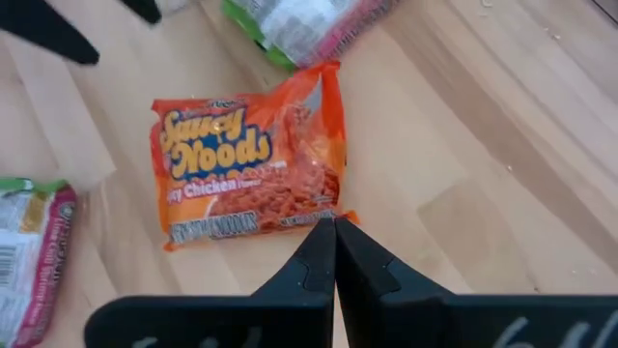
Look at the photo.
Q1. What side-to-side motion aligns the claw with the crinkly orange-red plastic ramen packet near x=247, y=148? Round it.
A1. Probably 5 centimetres to the left.

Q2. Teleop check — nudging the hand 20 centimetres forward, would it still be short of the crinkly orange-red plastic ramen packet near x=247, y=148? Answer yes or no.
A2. No

